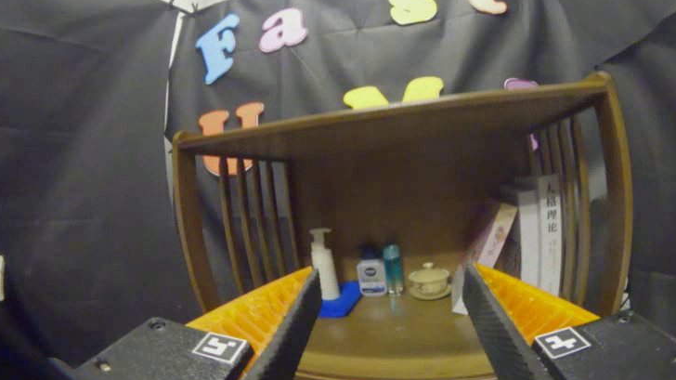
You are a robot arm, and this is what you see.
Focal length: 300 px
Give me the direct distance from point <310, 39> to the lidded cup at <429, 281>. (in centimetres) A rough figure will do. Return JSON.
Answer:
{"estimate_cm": 109}
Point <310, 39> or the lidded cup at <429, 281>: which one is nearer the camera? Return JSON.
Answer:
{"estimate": "lidded cup at <429, 281>"}
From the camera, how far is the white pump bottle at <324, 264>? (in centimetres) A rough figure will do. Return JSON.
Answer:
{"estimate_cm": 62}
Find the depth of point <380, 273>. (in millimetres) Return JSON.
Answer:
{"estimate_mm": 625}
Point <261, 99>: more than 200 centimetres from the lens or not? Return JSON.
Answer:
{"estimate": false}
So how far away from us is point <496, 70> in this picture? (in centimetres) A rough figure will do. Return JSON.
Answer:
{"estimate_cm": 89}
